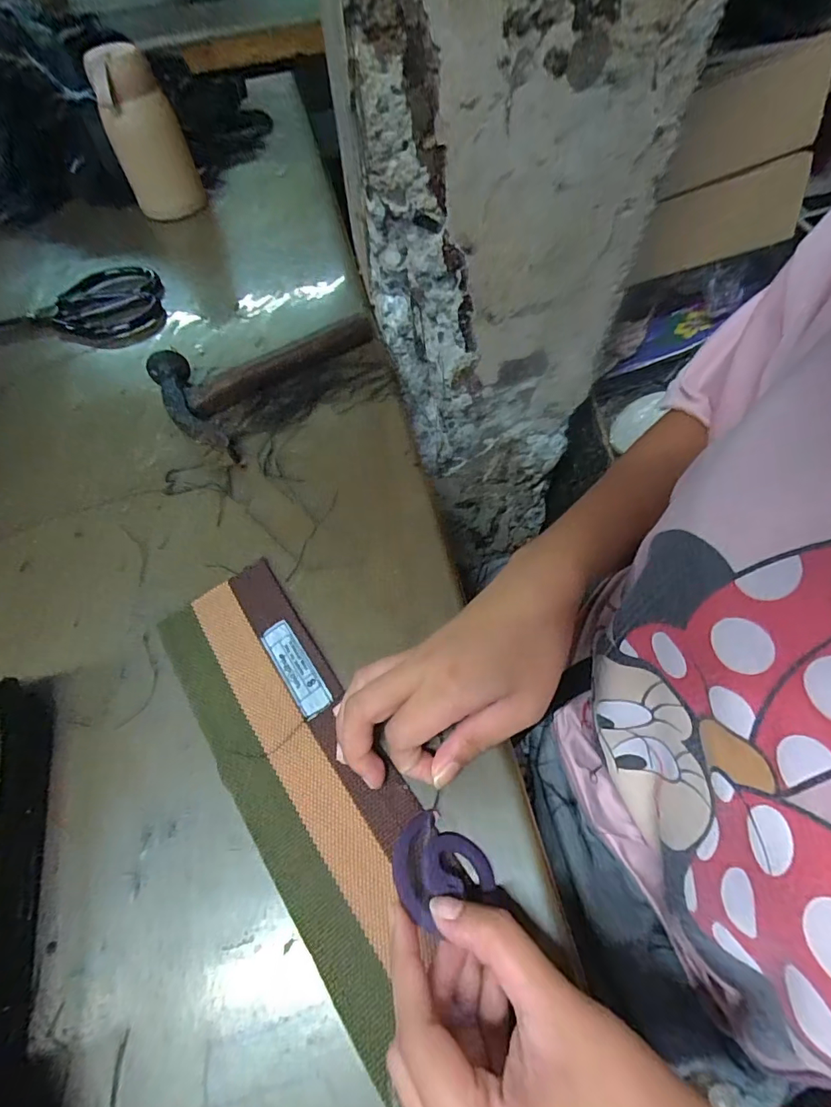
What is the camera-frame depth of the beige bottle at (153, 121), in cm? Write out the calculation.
Edge pixels: (107, 43), (183, 220)
Real size across the line of sight ~ 20.9 cm
Apparent size = sqrt((183 - 107)**2 + (220 - 43)**2) = 193 px
Focal length ~ 480 px
Distance from the camera = focal length * real size / apparent size = 480 * 20.9 / 193 = 52.0 cm
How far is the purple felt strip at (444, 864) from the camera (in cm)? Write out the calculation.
Edge pixels: (421, 809), (480, 901)
Real size across the line of sight ~ 5.3 cm
Apparent size = sqrt((480 - 421)**2 + (901 - 809)**2) = 109 px
Distance from the camera = focal length * real size / apparent size = 480 * 5.3 / 109 = 23.3 cm
